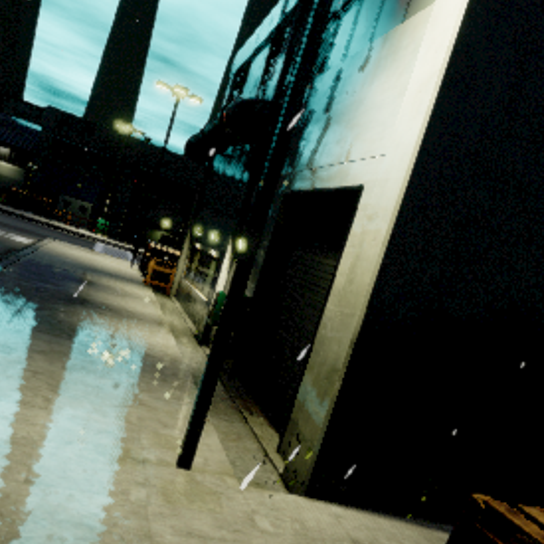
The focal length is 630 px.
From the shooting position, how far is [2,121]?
70925mm

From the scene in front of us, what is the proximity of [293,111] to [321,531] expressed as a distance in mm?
5080

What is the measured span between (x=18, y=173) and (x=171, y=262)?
147 ft

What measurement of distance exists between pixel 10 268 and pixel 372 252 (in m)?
16.6

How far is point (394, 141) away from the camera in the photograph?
895cm

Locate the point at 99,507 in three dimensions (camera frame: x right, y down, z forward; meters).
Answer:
(-1.74, 2.43, 6.39)

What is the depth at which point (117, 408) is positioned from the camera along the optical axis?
32.6ft

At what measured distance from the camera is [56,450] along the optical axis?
760 centimetres

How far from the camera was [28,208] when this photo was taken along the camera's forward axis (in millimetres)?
61442

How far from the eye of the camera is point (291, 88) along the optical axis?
7.99 metres

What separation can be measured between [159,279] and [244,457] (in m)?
22.5

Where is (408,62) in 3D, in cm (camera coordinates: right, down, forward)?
(211, -308, 1000)

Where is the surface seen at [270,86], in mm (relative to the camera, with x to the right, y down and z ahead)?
(68, -5643, 21153)

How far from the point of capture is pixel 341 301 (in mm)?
9030

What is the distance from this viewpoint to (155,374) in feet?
42.4

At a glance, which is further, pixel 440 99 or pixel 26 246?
pixel 26 246

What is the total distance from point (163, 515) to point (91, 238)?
51.0m

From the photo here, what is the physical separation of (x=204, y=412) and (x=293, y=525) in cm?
184

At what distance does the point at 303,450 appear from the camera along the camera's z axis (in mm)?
8664
